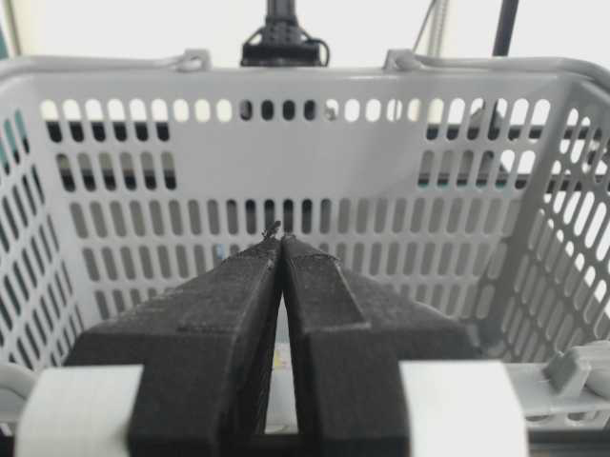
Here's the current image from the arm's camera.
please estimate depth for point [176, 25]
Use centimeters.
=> The depth is 101.4 cm.
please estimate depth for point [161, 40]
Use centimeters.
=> The depth is 103.0 cm.
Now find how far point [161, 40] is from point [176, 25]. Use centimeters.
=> About 3.9 cm.
